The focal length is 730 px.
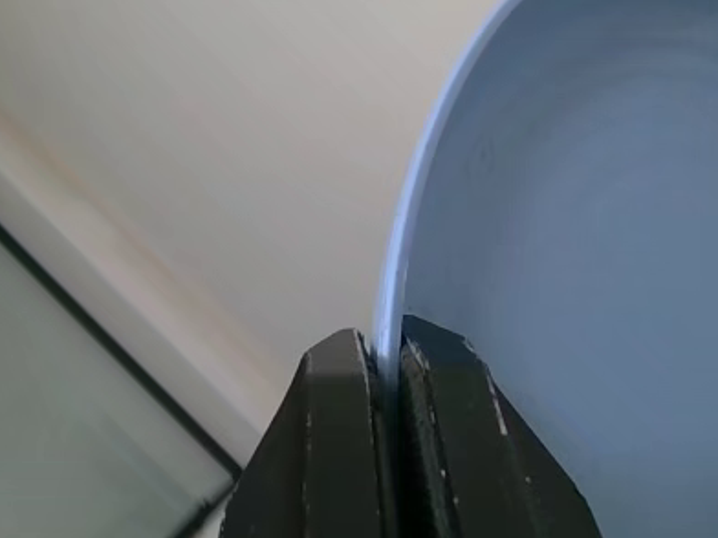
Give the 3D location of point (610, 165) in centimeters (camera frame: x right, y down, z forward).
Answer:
(4.8, -2.0, 14.2)

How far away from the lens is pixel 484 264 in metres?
0.123

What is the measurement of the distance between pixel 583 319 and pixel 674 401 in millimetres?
24

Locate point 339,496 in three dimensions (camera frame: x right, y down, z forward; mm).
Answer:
(-2, 20, 63)

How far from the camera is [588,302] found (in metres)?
0.133

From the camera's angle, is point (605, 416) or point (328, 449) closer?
point (328, 449)

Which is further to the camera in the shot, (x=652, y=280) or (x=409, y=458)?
(x=652, y=280)

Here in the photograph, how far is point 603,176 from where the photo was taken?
0.140m

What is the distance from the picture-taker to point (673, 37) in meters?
0.148

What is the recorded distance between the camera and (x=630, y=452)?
12.9 cm

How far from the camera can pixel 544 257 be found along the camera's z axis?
131 millimetres

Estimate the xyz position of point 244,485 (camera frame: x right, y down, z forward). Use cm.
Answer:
(-1.1, 2.0, 6.6)

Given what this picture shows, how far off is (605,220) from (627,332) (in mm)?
21

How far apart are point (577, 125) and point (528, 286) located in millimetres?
33

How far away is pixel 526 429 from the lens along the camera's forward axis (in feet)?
0.235

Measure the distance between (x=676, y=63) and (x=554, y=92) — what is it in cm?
3.5

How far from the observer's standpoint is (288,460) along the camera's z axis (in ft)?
0.224

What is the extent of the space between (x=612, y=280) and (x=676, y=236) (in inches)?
0.81

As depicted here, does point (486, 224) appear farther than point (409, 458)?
Yes

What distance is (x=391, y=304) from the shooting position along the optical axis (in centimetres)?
8.9
